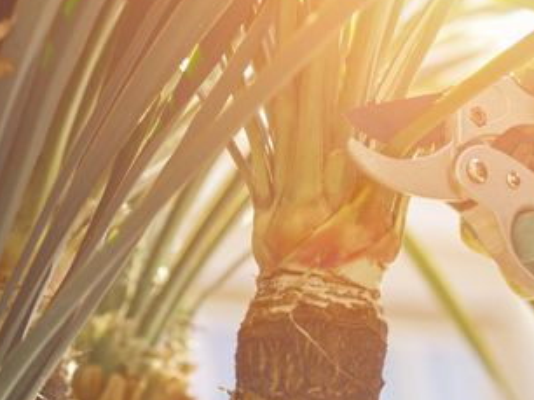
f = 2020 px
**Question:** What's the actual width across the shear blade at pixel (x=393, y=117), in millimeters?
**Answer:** 18

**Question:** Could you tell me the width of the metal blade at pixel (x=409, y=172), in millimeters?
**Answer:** 17

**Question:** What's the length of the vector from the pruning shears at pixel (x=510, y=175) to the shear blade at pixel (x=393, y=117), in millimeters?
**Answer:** 86

